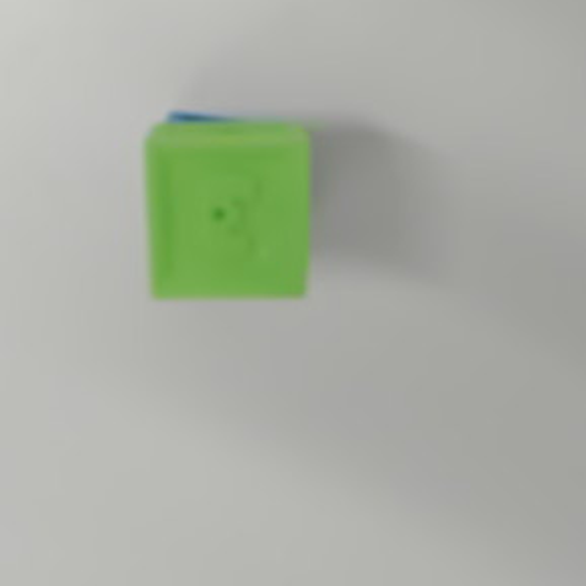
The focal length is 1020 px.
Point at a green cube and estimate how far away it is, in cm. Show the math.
Location: (226, 179)
Edges: (149, 209), (309, 209)
Size in the image = 309 − 149 = 160 px
Real size ≈ 5.4 cm
Depth = focal length × real size / size in the image = 1020 × 5.4 / 160 = 34.4 cm
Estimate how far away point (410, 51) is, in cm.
43.3
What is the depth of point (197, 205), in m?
0.346
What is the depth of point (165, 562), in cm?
49.9
